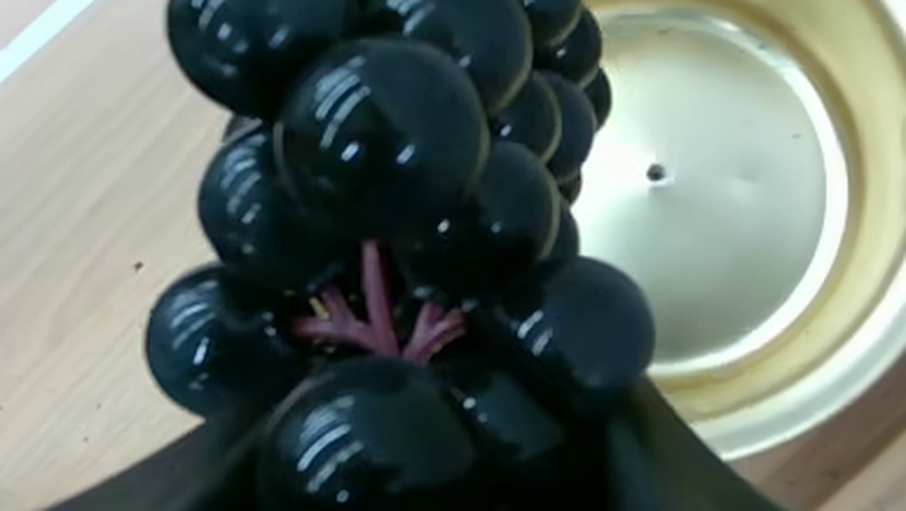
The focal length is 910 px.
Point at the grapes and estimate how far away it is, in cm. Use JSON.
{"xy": [387, 169], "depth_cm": 9.1}
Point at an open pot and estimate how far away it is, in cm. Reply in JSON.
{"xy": [895, 132], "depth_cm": 23.2}
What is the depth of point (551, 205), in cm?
10.8
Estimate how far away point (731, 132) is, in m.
0.30
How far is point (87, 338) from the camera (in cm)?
32.5
